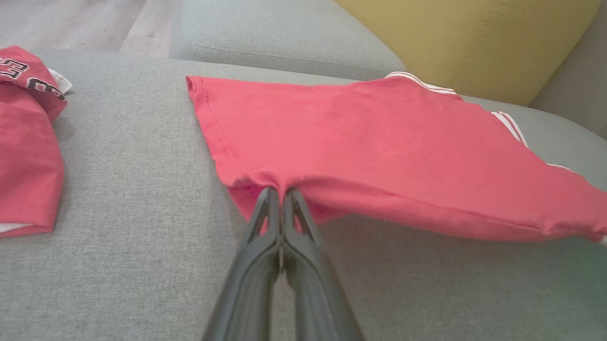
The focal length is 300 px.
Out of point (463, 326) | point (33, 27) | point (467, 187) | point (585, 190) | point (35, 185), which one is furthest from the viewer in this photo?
point (33, 27)

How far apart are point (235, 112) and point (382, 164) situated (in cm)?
14.9

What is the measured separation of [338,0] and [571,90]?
2.839ft

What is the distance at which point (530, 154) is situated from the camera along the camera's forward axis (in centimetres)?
34.1

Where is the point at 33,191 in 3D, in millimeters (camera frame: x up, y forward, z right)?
(-14, 174, -173)

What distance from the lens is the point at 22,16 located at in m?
1.223

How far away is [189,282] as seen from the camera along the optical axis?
0.181 m

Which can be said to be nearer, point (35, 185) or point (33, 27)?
point (35, 185)

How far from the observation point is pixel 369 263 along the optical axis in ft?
0.741

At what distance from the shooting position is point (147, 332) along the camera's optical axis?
0.158 m

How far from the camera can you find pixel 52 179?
18.4 centimetres

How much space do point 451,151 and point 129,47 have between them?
4.528ft

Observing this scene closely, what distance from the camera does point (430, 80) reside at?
76.7cm

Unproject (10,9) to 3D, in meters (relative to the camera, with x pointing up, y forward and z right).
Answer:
(0.774, 1.255, -1.398)

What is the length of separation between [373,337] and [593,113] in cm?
85.4

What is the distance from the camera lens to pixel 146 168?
0.234 m

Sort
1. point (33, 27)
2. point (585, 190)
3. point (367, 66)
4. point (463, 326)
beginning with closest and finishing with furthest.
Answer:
1. point (463, 326)
2. point (585, 190)
3. point (367, 66)
4. point (33, 27)

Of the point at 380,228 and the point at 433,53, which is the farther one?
the point at 433,53

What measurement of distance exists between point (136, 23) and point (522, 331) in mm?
1820

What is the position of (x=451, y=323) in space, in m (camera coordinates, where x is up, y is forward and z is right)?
(-0.107, 0.213, 0.103)

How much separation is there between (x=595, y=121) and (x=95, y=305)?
98.9cm

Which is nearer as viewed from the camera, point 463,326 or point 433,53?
point 463,326

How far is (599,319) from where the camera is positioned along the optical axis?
0.252 m
